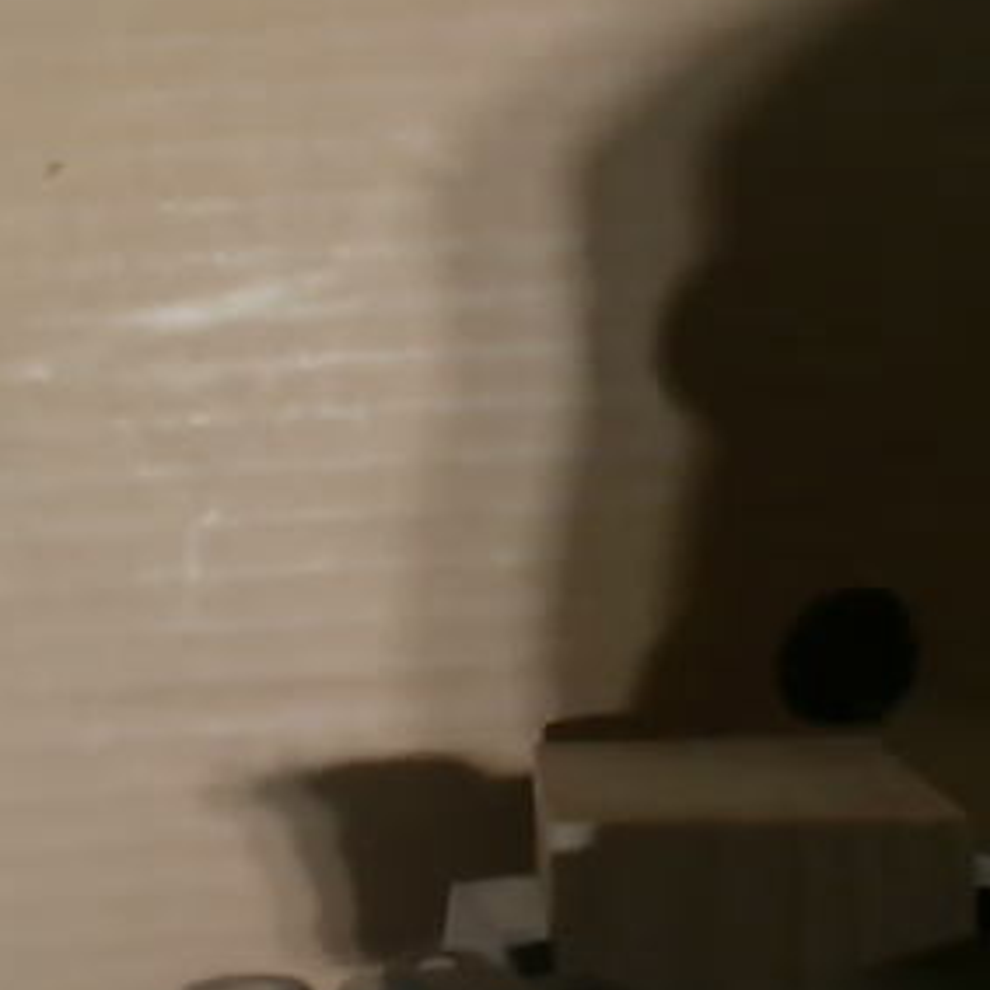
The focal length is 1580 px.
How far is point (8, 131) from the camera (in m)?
0.24
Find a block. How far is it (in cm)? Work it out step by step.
Position in the image: (757, 858)
Edges: (552, 888), (972, 881)
Apparent size = √((972 - 552)² + (888 - 881)²) = 420 px
Physical size ≈ 4.1 cm
Distance = focal length × physical size / apparent size = 1580 × 4.1 / 420 = 15.4 cm
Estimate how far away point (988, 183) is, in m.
0.24
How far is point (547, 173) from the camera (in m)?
0.24
